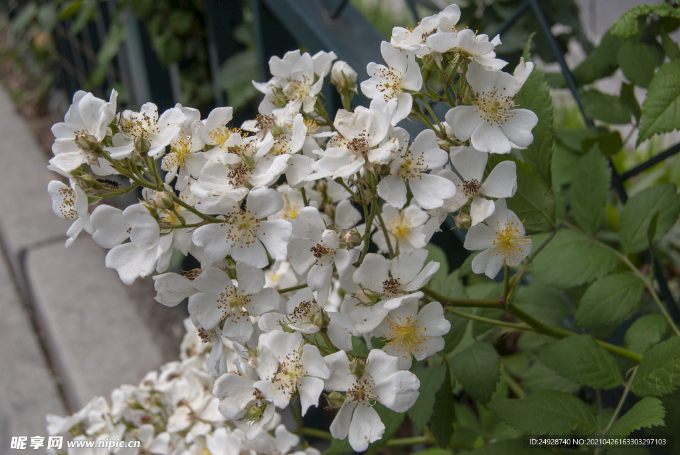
Query: Depth estimate for the flower cluster seen at (307, 216), please.
Result: approx. 25.5 centimeters
Query: How far does the green stem seen at (568, 333) lie from the point of view of this shot?
Result: approx. 30.6 centimeters
Query: What's the z-distance of the white flower seen at (367, 394) from the camera?
Result: approx. 24.8 centimeters
Query: Which has more distance from the camera: pixel (228, 221) or pixel (566, 270)?
Result: pixel (566, 270)
Query: distance the white flower seen at (367, 394) and the green leaf seen at (543, 127)
Result: approx. 12.7 centimeters
Query: Depth estimate for the green leaf seen at (543, 127), please.
Result: approx. 28.8 centimeters
Query: Depth to pixel (652, 115), please.
Result: approx. 28.6 centimeters
Query: I'd like the distance from the camera to pixel (491, 260).
Result: approx. 26.5 centimeters
